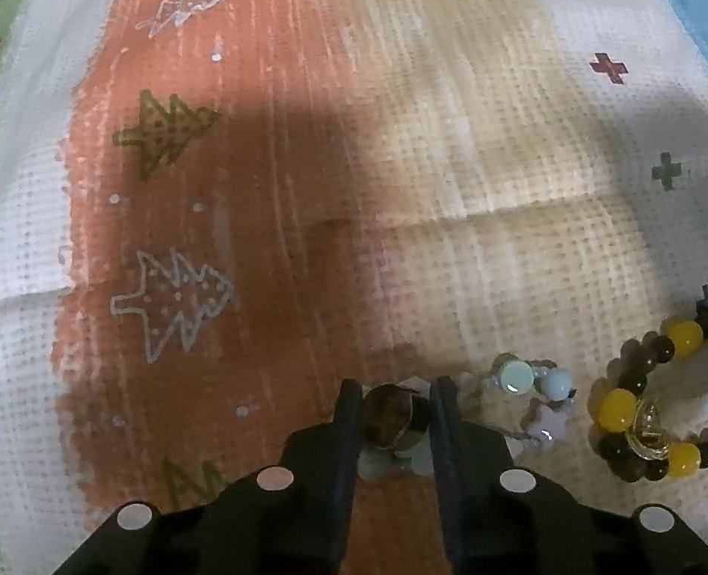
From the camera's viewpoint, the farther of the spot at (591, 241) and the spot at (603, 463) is the spot at (591, 241).
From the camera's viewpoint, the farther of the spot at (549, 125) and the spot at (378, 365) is the spot at (549, 125).
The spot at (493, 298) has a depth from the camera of 14.0 centimetres.
